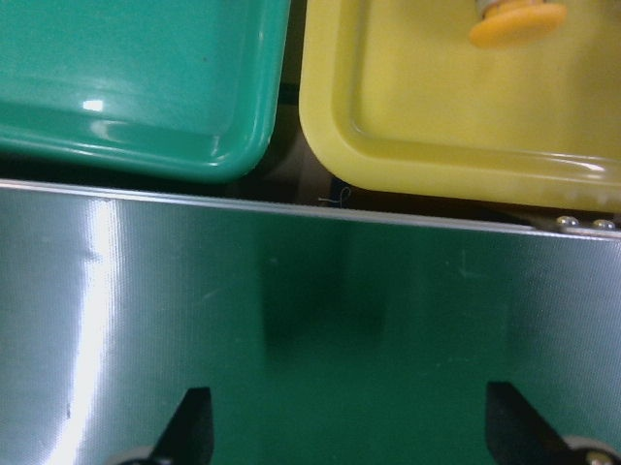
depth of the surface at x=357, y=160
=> Roughly 19.8 centimetres from the viewpoint.
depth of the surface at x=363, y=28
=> Roughly 21.3 centimetres from the viewpoint.
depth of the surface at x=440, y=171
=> Roughly 19.9 centimetres from the viewpoint.
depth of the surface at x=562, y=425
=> Roughly 18.0 centimetres from the viewpoint.
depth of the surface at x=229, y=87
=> Roughly 21.5 centimetres from the viewpoint.
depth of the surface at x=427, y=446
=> Roughly 17.9 centimetres from the viewpoint.
